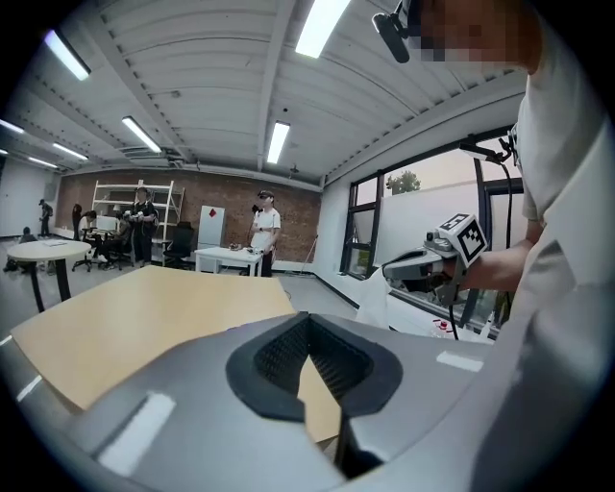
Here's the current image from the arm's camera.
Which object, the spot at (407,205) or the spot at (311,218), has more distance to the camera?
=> The spot at (311,218).
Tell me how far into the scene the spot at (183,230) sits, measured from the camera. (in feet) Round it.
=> 9 ft.
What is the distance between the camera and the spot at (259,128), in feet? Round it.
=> 6 ft.
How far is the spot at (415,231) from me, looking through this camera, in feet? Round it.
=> 6 ft.
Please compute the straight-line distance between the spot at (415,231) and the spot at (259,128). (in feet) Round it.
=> 9 ft.
